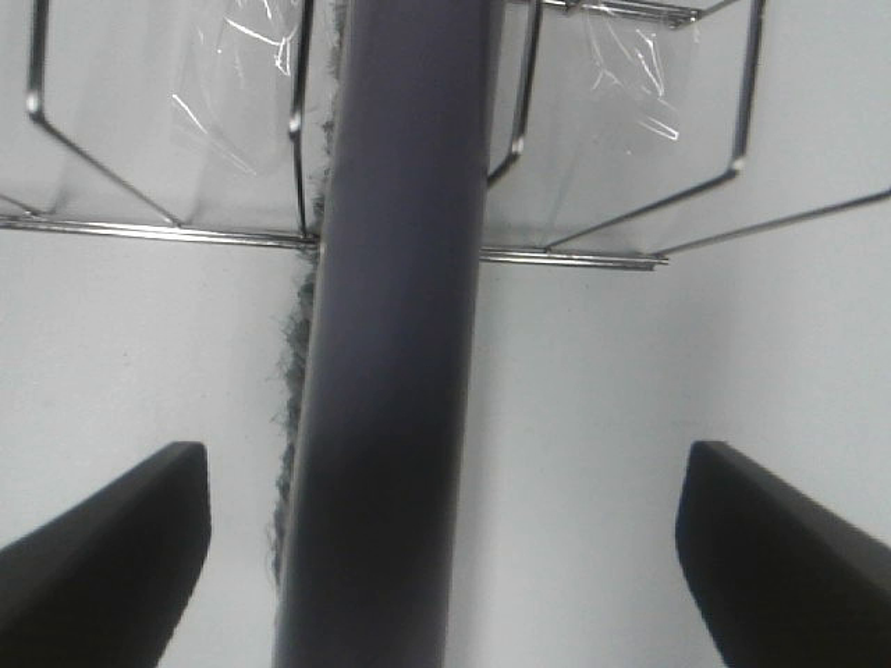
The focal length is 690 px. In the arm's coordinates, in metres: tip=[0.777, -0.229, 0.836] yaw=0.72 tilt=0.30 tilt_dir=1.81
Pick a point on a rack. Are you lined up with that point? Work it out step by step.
Rack: pixel (171, 233)
Going straight down, the gripper lands at: (447, 491)
Error right in the image ≈ -0.065 m
Error up in the image ≈ 0.045 m
Image right, in the arm's axes = (cos(yaw), sin(yaw)) = (cos(0.72), sin(0.72)) = (0.752, 0.659)
Image up, in the arm's axes = (-sin(yaw), cos(yaw)) = (-0.659, 0.752)
Move = error right * image right + error up * image up = -0.065 * (0.752, 0.659) + 0.045 * (-0.659, 0.752) = (-0.079, -0.009) m
Target = tip + move = (0.777, -0.229) + (-0.079, -0.009) = (0.698, -0.238) m
Length of the move = sqrt((-0.079)^2 + (-0.009)^2) = 0.080 m
Lined up (within 0.02 m)? 0.080 >= 0.02, so no
